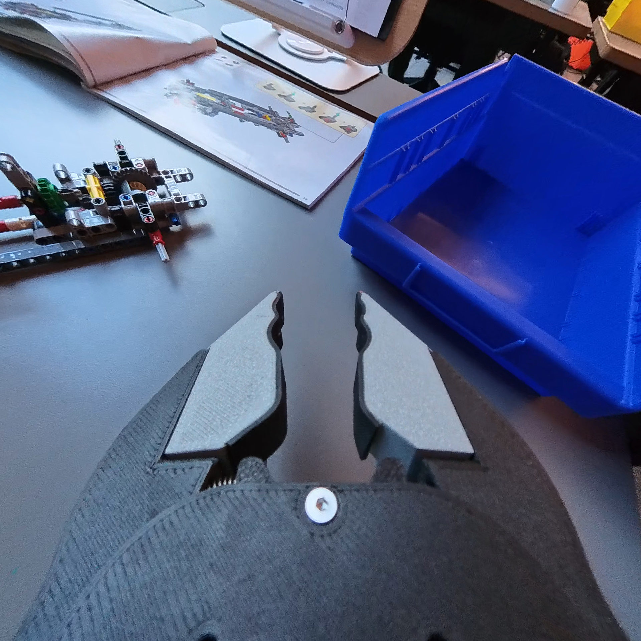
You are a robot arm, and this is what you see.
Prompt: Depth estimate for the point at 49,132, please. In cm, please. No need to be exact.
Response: 24

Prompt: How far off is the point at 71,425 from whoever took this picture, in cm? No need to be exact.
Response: 14

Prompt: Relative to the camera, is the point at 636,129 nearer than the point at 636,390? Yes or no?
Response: no

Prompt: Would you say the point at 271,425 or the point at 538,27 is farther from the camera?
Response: point at 538,27

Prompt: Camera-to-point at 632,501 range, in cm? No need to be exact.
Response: 18

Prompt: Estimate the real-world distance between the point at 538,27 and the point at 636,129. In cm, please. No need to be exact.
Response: 132

